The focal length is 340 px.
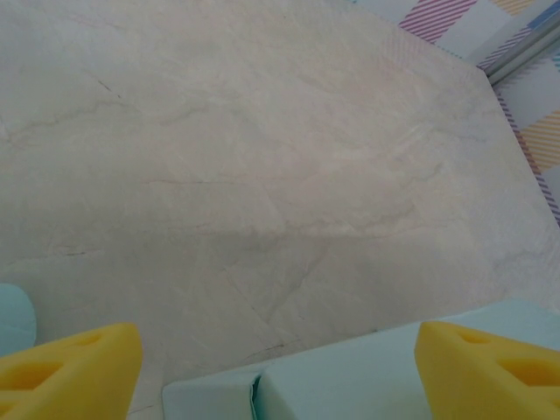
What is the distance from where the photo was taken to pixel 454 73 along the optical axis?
53.8 centimetres

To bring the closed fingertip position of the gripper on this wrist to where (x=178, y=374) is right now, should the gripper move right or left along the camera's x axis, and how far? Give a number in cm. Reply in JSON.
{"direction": "left", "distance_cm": 5.0}

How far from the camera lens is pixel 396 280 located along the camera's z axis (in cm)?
28.0

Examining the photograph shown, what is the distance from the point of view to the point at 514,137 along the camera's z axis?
1.788 feet

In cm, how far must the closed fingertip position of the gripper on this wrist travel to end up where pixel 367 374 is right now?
3.6

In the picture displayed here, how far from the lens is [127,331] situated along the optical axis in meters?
0.087

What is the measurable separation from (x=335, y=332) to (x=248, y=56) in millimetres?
243

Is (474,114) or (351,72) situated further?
(474,114)

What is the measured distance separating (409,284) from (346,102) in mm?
190

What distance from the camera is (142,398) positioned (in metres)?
0.163

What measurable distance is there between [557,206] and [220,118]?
0.585 meters

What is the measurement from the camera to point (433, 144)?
0.405 m

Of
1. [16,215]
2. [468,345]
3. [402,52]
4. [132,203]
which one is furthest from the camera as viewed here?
[402,52]

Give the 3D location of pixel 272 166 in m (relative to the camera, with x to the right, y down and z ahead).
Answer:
(-0.002, -0.034, 0.266)

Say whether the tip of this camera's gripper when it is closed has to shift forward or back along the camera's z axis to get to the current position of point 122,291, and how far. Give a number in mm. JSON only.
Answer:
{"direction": "forward", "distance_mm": 86}

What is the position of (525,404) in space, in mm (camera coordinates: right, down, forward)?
(41, 32, 55)

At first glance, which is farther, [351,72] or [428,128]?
[428,128]

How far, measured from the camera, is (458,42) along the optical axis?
1.893 feet

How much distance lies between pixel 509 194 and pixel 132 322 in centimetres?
48.0

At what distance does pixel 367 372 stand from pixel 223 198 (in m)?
0.152

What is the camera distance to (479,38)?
57.4 centimetres

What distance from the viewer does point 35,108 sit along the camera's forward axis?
19.5 centimetres

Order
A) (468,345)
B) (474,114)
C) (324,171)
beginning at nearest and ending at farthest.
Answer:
1. (468,345)
2. (324,171)
3. (474,114)

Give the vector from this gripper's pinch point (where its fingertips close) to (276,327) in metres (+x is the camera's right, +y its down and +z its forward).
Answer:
(0.000, 0.037, 0.119)

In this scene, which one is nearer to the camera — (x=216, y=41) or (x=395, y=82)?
(x=216, y=41)

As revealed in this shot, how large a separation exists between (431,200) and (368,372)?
0.287 metres

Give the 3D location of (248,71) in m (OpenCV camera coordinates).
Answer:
(-0.024, -0.122, 0.299)
